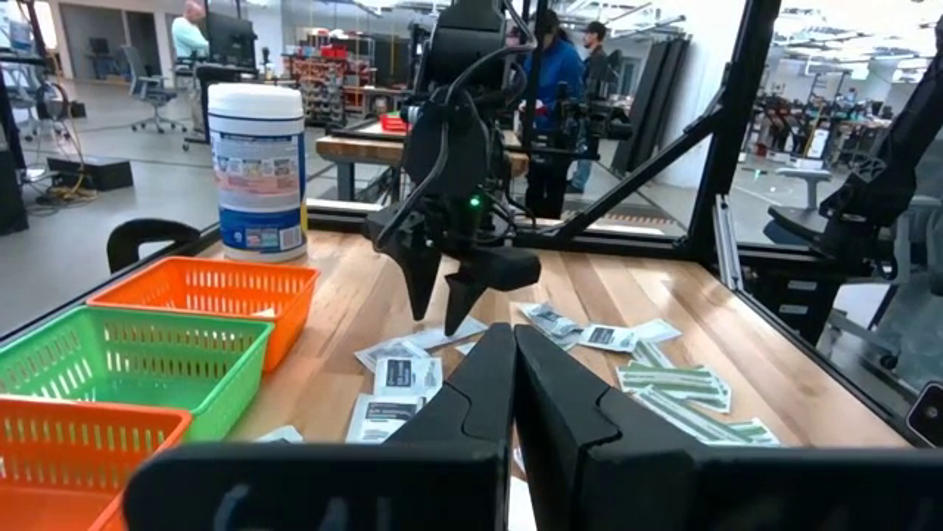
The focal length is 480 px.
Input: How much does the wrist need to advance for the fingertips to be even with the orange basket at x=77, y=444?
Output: About 118 millimeters along the axis.
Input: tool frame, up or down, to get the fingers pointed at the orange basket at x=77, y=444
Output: In the gripper's frame, pointing straight at the orange basket at x=77, y=444 requires the gripper to move down.
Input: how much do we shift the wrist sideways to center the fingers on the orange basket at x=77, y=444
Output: 234 millimeters to the left.
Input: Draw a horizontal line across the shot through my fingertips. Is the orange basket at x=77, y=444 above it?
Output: No.
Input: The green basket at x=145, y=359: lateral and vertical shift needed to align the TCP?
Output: Just 271 millimeters to the left and 137 millimeters down.
